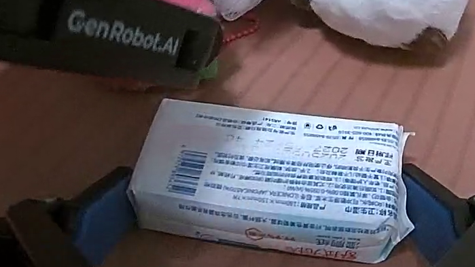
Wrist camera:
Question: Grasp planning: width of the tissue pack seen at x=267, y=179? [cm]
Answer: That'd be about 3.8 centimetres.

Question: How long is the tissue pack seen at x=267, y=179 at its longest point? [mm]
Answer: close to 71 millimetres

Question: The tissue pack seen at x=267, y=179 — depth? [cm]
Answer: That's 12.6 centimetres.

